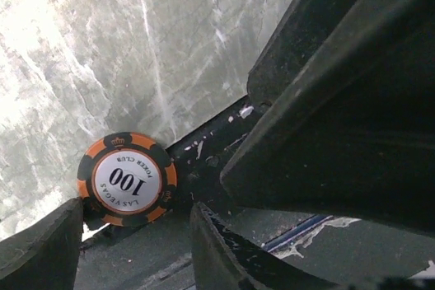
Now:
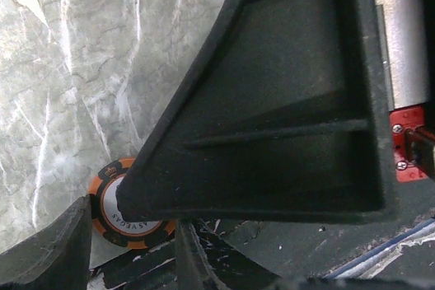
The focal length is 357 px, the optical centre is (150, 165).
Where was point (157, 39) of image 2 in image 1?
out of view
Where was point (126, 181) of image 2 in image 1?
moved
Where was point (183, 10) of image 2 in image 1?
out of view
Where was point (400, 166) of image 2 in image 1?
moved
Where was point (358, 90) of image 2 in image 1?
moved
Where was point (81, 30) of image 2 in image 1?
out of view
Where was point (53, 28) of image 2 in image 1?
out of view
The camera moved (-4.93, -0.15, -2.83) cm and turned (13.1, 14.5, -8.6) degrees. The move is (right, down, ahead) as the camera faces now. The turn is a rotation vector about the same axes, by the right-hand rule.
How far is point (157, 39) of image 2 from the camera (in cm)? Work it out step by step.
Same point in image 1: out of view, so can't triangulate
Depth by eye ~ 14.6 cm
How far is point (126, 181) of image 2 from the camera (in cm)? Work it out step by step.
Same point in image 1: it moved, so can't triangulate
Depth by eye ~ 12.0 cm
